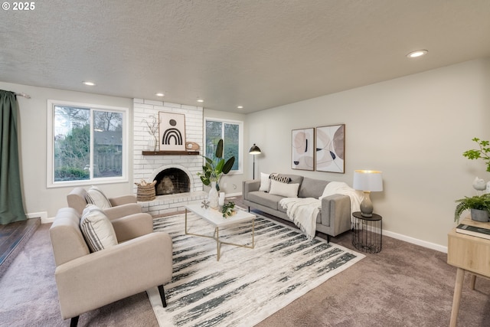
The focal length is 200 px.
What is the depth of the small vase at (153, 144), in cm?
465.2
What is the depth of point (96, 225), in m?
1.608
